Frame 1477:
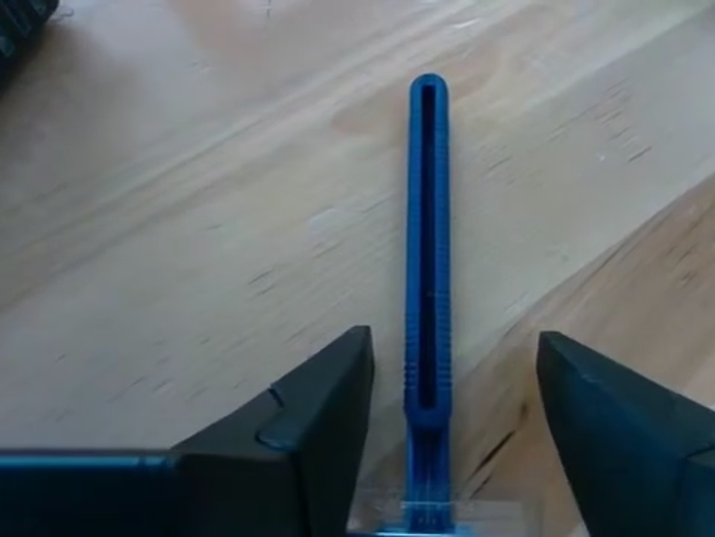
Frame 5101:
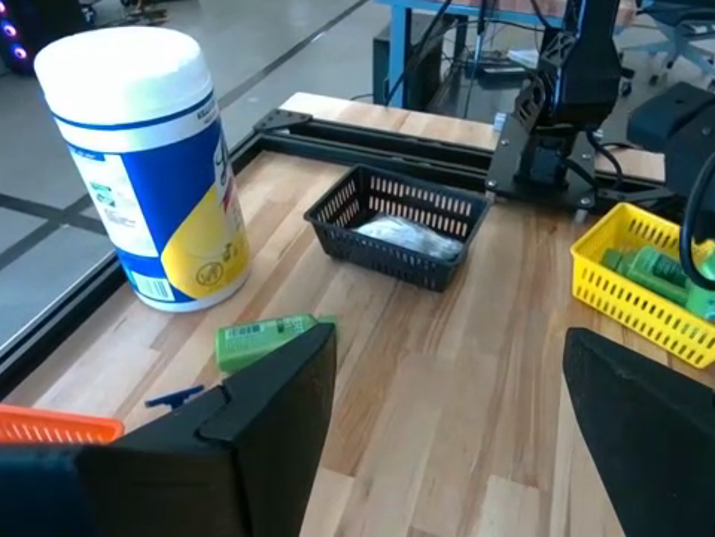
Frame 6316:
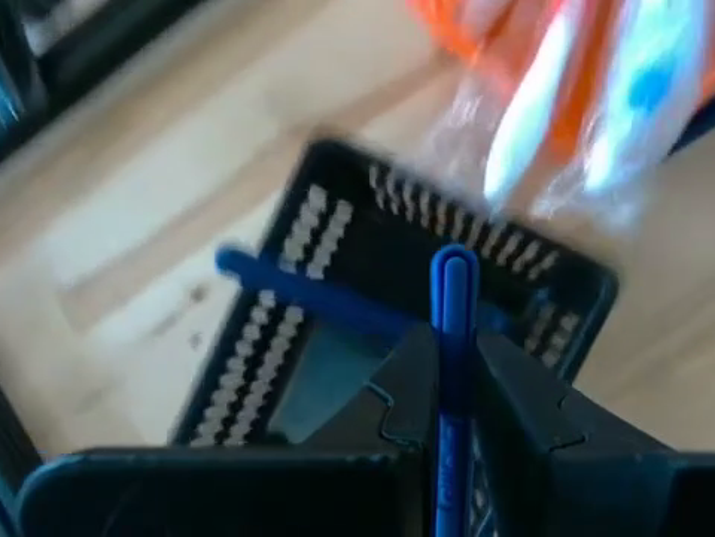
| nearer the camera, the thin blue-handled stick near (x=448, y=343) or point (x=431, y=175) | the thin blue-handled stick near (x=448, y=343) |
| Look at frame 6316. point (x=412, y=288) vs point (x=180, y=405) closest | point (x=412, y=288) |
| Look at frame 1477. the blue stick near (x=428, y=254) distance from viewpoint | 10.4 centimeters |
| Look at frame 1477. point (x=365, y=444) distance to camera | 9.9 centimeters |
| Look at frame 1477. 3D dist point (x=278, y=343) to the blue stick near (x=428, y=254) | 3.8 centimeters |
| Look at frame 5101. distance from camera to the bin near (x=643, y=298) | 38.0 centimeters |
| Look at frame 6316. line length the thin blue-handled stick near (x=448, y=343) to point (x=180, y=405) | 18.5 centimeters |
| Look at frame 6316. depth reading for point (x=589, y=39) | 14.0 centimeters |
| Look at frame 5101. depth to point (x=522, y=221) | 54.1 centimeters |
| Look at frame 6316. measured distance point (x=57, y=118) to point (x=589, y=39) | 24.3 centimeters |
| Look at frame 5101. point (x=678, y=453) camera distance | 6.3 centimeters |
